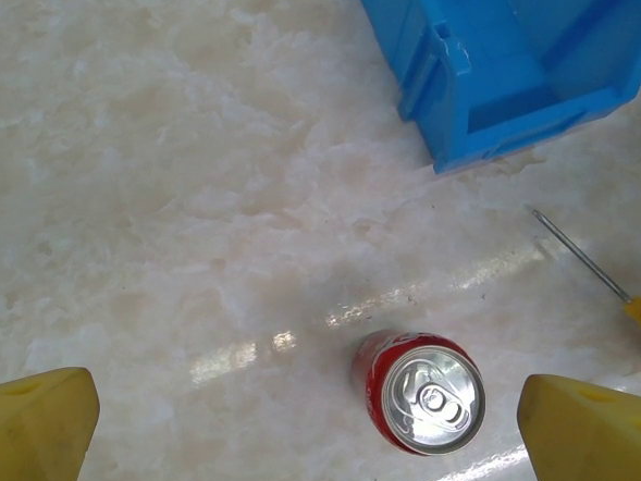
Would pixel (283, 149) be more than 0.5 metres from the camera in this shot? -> no
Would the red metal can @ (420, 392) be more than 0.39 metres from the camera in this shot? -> no
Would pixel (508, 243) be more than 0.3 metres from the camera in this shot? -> yes
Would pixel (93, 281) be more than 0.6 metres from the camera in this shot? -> no
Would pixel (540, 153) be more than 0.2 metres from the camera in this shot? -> yes
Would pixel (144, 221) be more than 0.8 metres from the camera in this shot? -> no
